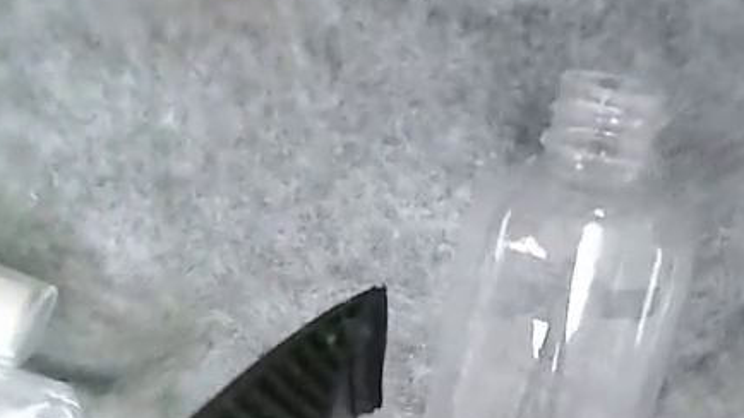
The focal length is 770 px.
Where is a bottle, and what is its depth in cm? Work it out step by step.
Location: (576, 254)
Edge pixels: (444, 324), (662, 377)
Span in the image = sqrt((662 - 444)^2 + (377 - 324)^2) = 224 px
True span: about 5.0 cm
Distance = focal length * true span / span in the image = 770 * 5.0 / 224 = 17.2 cm
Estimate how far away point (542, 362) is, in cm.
16.8
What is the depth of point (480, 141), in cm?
15.5
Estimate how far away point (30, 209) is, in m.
0.157
